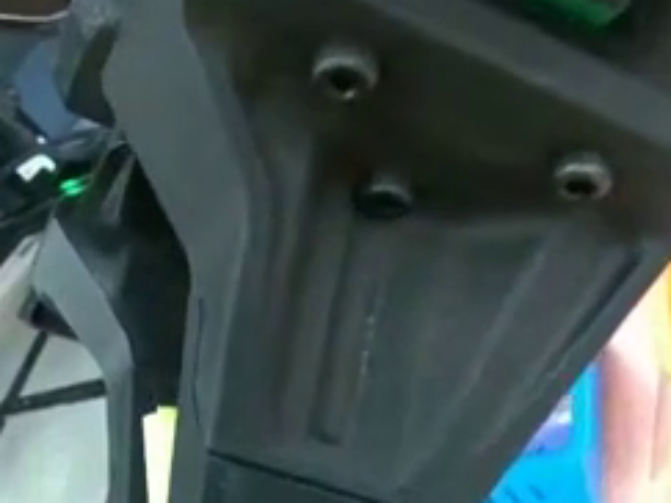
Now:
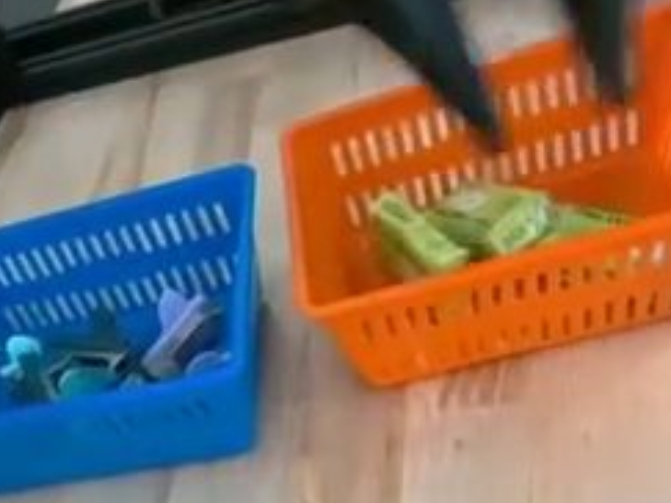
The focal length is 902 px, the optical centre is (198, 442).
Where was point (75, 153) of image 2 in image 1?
hidden
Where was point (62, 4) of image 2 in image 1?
hidden
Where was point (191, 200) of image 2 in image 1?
hidden
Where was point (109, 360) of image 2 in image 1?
hidden
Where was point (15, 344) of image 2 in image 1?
hidden
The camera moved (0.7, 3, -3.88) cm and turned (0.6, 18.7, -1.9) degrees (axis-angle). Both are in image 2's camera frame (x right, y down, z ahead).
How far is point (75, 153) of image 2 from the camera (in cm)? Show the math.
In image 1: hidden, so can't triangulate
Depth by eye: about 52.0 cm
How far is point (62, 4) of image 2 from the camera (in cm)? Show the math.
In image 1: hidden, so can't triangulate
Depth by eye: about 63.2 cm
